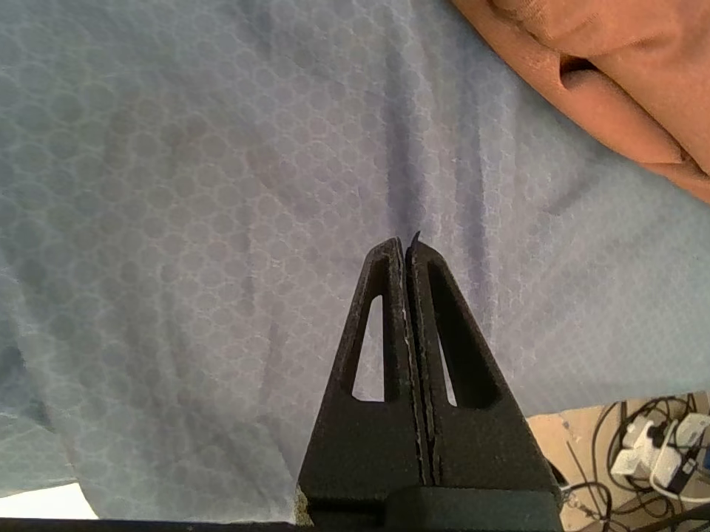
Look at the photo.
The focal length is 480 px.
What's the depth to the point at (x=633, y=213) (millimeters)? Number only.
261
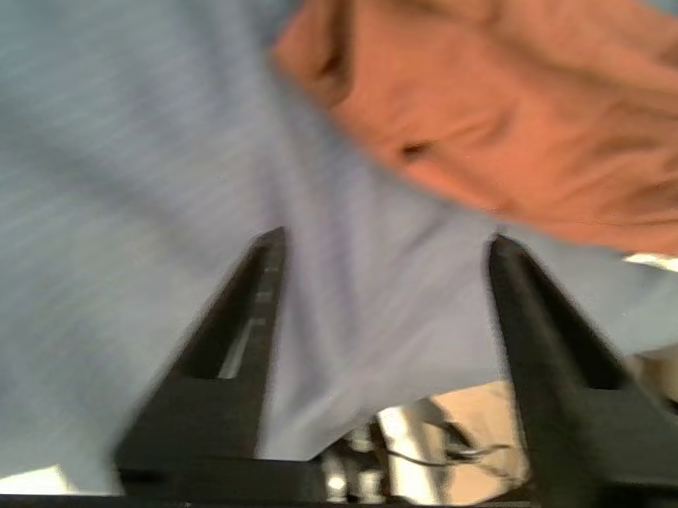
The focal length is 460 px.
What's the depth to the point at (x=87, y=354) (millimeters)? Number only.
204
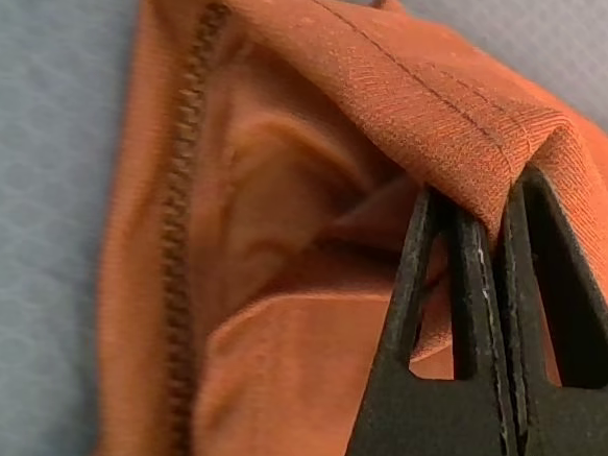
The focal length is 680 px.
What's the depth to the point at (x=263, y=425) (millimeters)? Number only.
171
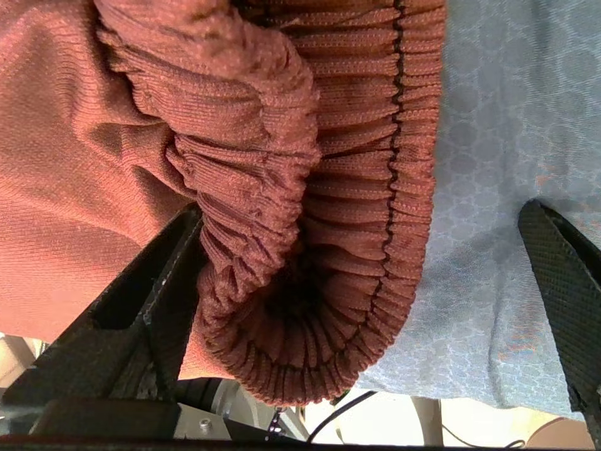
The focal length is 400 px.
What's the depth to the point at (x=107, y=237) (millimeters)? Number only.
144
